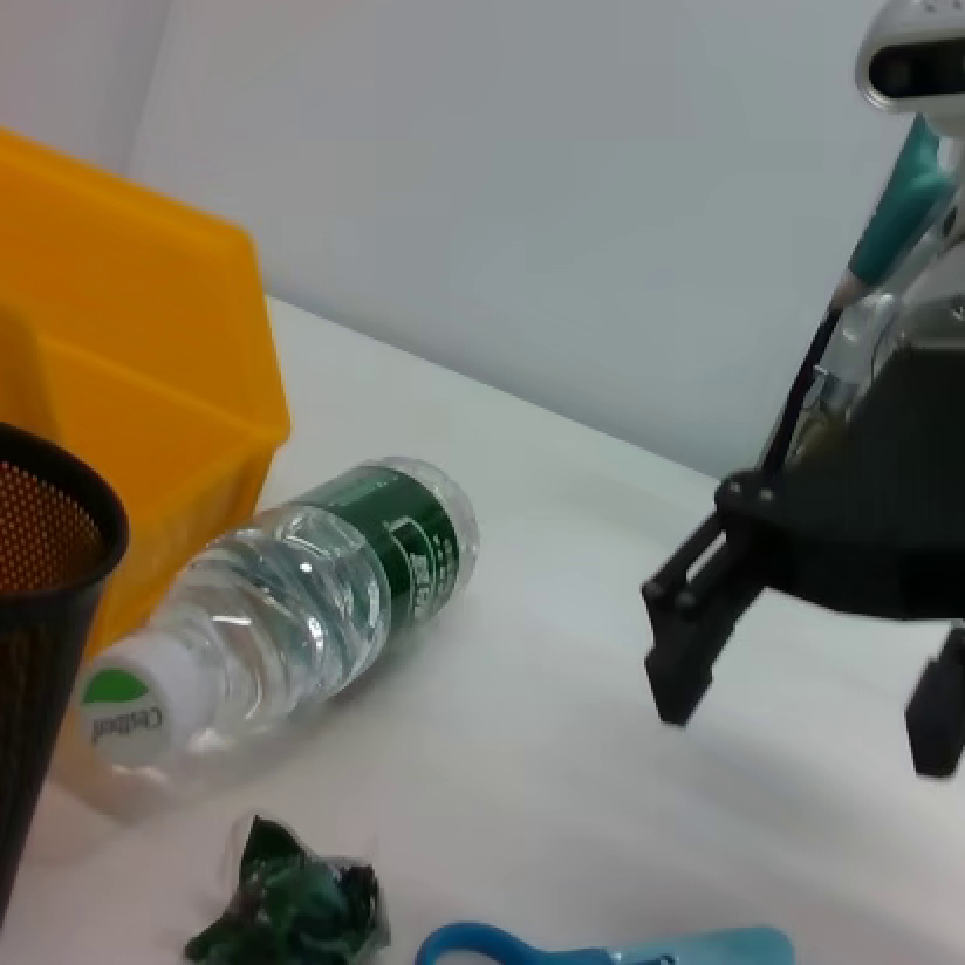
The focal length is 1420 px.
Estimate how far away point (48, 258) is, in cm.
48.7
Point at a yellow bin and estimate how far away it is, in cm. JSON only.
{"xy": [12, 338], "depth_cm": 35.2}
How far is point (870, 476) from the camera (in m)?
0.393
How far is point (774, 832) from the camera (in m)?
0.479
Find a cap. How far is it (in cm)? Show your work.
Location: (146, 696)
Opposite edges: (87, 741), (196, 659)
Size in pixels = √((196 - 87)² + (741 - 659)²) = 136 px
Actual size ≈ 3.5 cm
Depth = focal length · actual size / size in pixels = 1420 · 3.5 / 136 = 36.5 cm
